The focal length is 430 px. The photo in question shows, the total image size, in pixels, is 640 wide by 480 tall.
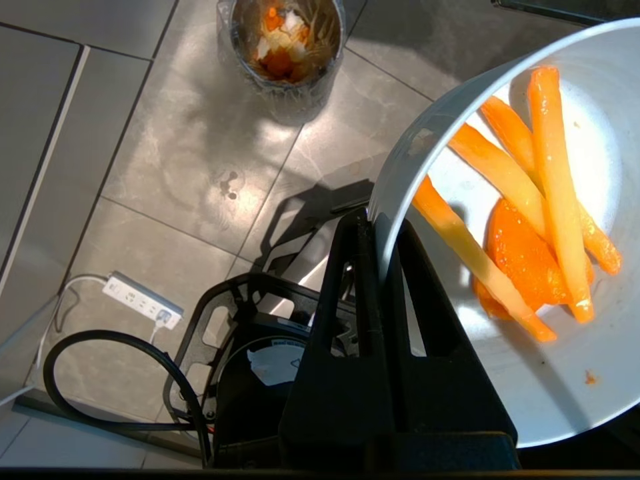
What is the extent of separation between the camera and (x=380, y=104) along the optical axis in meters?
1.094

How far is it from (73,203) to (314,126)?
56.6 centimetres

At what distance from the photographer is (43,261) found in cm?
86.2

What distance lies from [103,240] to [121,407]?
536 mm

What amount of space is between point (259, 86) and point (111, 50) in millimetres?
242

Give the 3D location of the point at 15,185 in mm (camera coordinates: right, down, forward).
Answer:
(-412, -74, 601)

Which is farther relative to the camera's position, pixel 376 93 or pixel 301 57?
pixel 376 93

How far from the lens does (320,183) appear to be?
114.8 cm

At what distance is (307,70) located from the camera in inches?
34.12

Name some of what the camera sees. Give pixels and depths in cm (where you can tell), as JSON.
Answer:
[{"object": "trash bin", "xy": [287, 46], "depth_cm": 91.0}, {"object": "power strip", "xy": [143, 303], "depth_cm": 117.7}, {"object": "scraps", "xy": [543, 199]}]

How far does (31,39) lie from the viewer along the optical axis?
18.80 inches

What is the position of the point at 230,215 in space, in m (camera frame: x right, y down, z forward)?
(-0.234, -0.064, 1.152)

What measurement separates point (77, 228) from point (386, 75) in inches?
31.77

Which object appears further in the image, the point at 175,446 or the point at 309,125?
the point at 175,446

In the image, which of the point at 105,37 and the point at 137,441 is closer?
the point at 105,37

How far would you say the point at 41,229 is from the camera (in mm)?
779

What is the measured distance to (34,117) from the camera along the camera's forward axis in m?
0.566

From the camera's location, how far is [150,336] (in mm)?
1239
